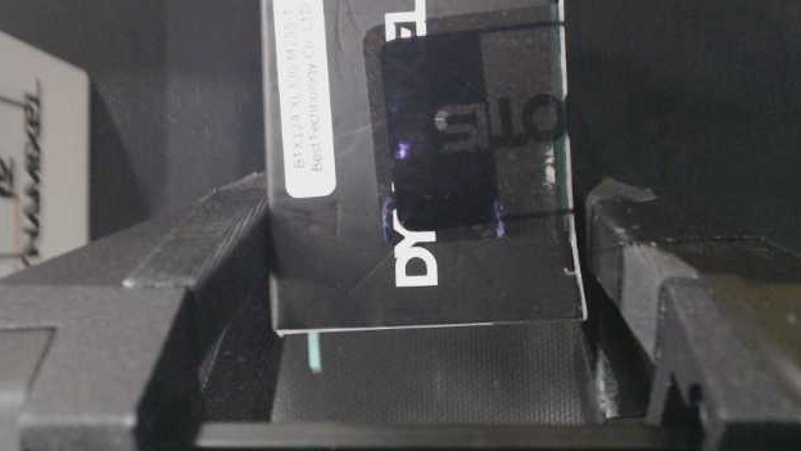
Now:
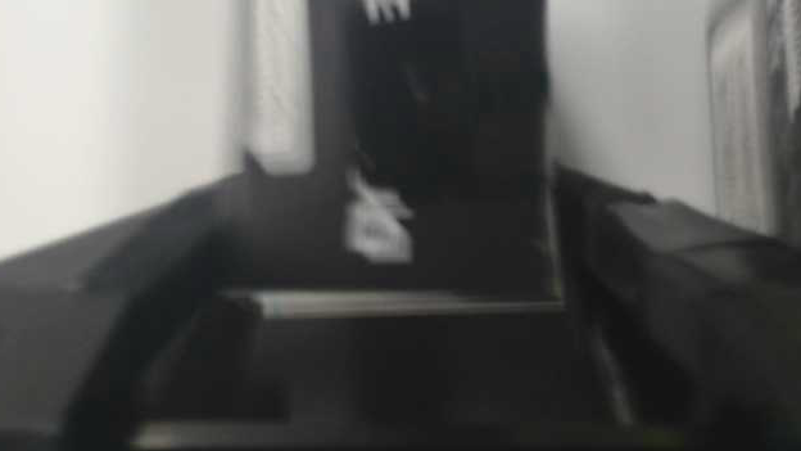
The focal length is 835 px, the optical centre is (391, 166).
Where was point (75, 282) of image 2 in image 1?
on the gripper
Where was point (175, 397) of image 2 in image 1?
on the gripper
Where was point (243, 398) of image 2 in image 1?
moved
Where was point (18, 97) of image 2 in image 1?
out of view
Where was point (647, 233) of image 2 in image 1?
on the gripper
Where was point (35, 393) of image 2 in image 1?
on the gripper
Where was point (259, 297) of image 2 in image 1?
moved
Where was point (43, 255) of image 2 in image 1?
on the gripper
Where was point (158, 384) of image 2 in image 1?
on the gripper
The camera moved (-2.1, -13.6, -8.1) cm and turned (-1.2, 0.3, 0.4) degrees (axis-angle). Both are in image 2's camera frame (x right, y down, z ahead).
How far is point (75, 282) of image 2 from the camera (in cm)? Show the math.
Match in image 1: it moves with the camera, so can't triangulate
Depth by eye ≈ 9.1 cm
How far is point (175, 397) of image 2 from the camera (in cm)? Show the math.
Match in image 1: it moves with the camera, so can't triangulate
Depth by eye ≈ 11.8 cm
